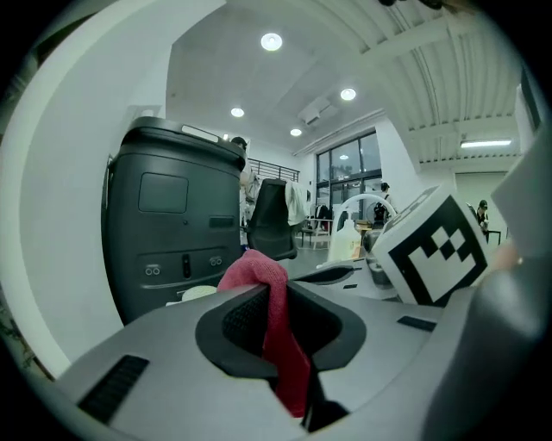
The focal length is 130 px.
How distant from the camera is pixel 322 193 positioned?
6444 millimetres

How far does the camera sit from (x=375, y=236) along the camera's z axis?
0.111 metres

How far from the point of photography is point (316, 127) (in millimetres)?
5372

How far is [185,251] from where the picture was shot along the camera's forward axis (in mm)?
404

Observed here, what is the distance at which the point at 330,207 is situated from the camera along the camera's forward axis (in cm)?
599.0

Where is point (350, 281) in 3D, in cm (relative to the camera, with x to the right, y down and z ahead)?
(6.8, 5.7, 10.6)

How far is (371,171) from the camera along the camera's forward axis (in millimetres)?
4153

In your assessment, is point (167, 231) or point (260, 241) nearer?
point (167, 231)

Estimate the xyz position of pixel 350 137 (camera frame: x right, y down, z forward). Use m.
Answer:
(3.079, -3.497, 4.511)

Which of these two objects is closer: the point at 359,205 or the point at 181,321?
the point at 181,321

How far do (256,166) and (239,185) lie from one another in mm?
5525

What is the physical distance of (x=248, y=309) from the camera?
0.244ft

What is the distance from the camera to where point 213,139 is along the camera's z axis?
1.320 ft

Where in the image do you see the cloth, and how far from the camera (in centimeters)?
(278, 315), 9.6 centimeters

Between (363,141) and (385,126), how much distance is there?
1266mm

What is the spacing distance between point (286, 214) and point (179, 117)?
612.2 centimetres

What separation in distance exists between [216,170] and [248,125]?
620.0cm

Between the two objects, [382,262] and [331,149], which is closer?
[382,262]
